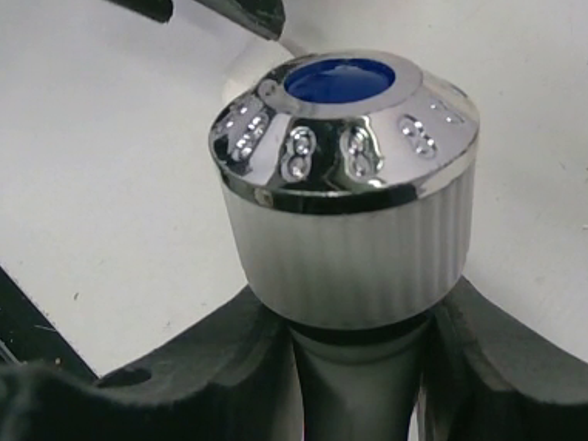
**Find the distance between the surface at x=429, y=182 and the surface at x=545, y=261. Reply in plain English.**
The direct distance between the surface at x=429, y=182 and the surface at x=545, y=261 works out to 21.4 centimetres.

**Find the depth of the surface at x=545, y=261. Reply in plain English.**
From the lens, the surface at x=545, y=261 is about 26.5 centimetres away.

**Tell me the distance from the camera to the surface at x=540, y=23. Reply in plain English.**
The distance between the camera and the surface at x=540, y=23 comes out to 29.7 centimetres.

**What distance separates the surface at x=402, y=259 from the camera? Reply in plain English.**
From the lens, the surface at x=402, y=259 is about 8.3 centimetres away.

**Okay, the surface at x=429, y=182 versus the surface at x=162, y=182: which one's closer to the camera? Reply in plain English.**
Checking the surface at x=429, y=182 against the surface at x=162, y=182, the one with less depth is the surface at x=429, y=182.

